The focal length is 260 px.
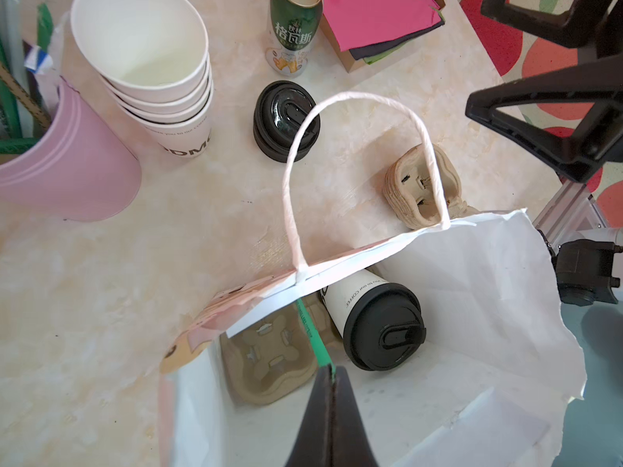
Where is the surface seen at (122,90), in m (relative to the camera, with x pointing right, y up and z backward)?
(-0.141, 0.101, -0.208)

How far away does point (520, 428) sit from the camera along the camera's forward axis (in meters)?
0.153

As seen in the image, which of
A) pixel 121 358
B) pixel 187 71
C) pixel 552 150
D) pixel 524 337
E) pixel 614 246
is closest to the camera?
pixel 552 150

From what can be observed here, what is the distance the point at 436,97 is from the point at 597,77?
42.4 centimetres

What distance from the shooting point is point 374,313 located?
0.809 ft

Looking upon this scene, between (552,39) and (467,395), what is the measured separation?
25.7 cm

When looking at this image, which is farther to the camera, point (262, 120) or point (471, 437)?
point (262, 120)

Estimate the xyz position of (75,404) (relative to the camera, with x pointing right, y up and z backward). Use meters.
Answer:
(-0.250, -0.171, -0.306)

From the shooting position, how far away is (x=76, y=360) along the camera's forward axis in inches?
12.21

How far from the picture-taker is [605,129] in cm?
12.2

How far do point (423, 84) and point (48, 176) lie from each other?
0.536m

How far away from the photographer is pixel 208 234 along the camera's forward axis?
35.7 cm

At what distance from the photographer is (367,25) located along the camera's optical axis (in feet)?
1.243

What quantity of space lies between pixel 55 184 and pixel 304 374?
0.280m

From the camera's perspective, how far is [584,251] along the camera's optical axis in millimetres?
365

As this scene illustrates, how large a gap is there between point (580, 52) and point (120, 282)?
0.482 m

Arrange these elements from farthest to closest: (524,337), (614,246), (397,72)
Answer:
(397,72)
(614,246)
(524,337)

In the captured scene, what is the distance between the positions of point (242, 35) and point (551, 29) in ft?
1.243

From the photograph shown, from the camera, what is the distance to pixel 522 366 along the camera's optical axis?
18.1 cm

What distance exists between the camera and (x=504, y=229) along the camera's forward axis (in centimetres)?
16.7

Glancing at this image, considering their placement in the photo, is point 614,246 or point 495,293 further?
point 614,246

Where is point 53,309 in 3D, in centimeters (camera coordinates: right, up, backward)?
(-27.7, -7.7, -31.0)

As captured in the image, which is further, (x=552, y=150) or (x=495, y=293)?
(x=495, y=293)
